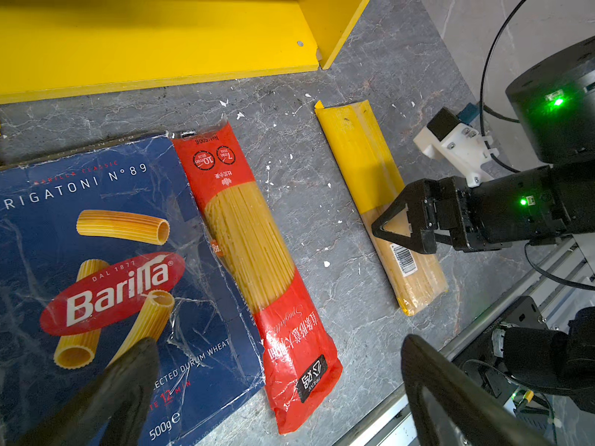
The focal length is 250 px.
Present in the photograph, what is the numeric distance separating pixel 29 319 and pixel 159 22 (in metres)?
0.312

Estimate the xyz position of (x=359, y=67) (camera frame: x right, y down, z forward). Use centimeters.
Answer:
(10.2, -24.5, 41.9)

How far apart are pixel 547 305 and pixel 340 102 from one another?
1.489 ft

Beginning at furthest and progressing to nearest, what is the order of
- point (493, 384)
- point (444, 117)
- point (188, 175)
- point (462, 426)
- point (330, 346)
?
1. point (493, 384)
2. point (444, 117)
3. point (330, 346)
4. point (188, 175)
5. point (462, 426)

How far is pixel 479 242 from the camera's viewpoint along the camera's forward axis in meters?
0.246

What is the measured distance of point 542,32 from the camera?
471 mm

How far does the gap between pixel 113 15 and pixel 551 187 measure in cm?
45.4

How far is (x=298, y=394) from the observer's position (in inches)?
8.74

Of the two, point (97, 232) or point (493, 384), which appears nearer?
point (97, 232)

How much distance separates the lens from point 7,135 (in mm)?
207

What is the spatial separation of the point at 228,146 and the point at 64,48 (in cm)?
18.8

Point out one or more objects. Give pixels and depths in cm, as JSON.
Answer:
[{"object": "rigatoni pack", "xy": [39, 239], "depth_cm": 15.4}, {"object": "tabletop", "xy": [329, 216], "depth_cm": 32.3}, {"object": "red spaghetti bag", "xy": [294, 347], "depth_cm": 23.0}]

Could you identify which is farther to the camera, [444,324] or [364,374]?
[444,324]

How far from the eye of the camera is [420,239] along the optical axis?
250mm

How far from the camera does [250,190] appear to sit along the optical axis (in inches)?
10.17

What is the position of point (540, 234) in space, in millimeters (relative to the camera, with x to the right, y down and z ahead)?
(203, 9, 225)

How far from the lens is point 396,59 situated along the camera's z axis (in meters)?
0.463

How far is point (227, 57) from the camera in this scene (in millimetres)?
306
